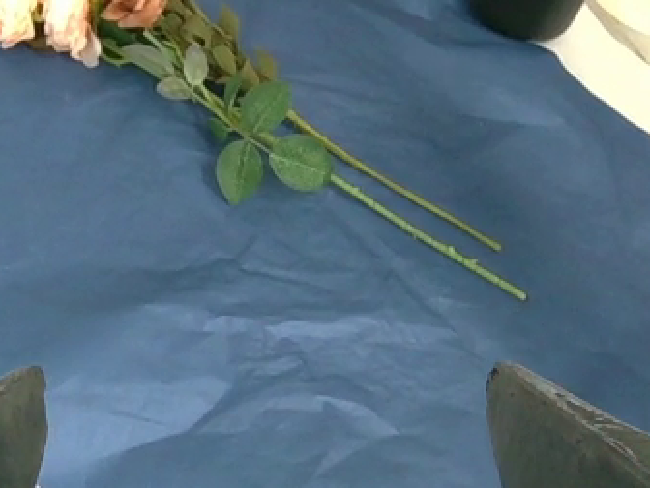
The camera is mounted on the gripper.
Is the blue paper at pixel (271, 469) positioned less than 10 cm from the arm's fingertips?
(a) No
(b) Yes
a
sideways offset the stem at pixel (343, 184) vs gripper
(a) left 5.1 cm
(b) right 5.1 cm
b
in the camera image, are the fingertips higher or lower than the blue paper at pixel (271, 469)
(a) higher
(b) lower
a
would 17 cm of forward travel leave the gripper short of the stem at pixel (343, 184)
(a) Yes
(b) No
a
